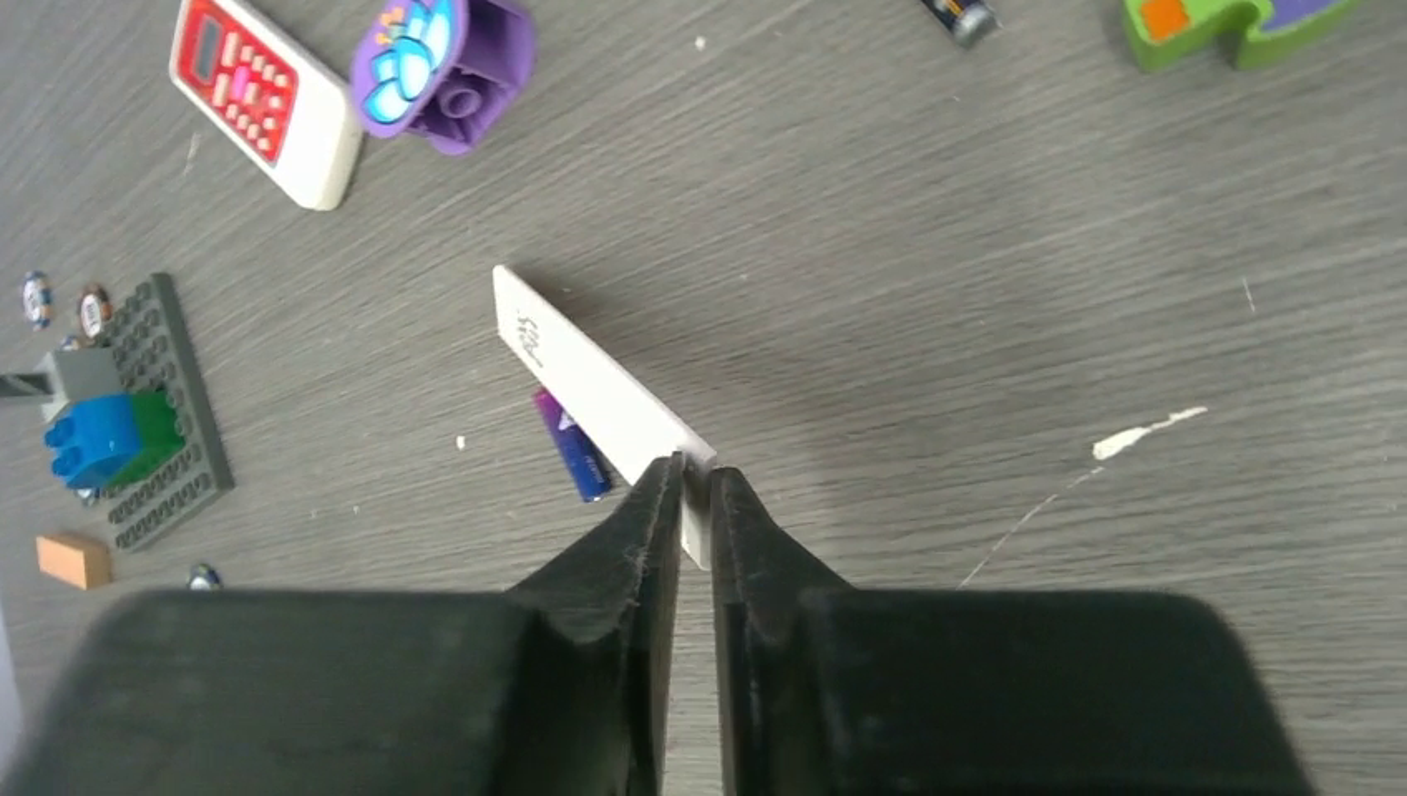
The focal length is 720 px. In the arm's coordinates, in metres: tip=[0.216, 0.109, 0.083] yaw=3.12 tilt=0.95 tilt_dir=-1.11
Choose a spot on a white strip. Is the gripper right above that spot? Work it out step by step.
White strip: pixel (637, 431)
Where the gripper would land: (827, 443)
Error right in the image ≈ -0.024 m
Error up in the image ≈ 0.007 m
Image right, in the arm's axes = (cos(yaw), sin(yaw)) = (cos(3.12), sin(3.12)) = (-1.000, 0.022)
Image up, in the arm's axes = (-sin(yaw), cos(yaw)) = (-0.022, -1.000)
Move = error right * image right + error up * image up = -0.024 * (-1.000, 0.022) + 0.007 * (-0.022, -1.000) = (0.024, -0.008) m
New position = tip + move = (0.216, 0.109) + (0.024, -0.008) = (0.240, 0.101) m
Length of the move = sqrt(0.024^2 + (-0.008)^2) = 0.025 m
Lined up (within 0.02 m)? 0.025 >= 0.02, so no
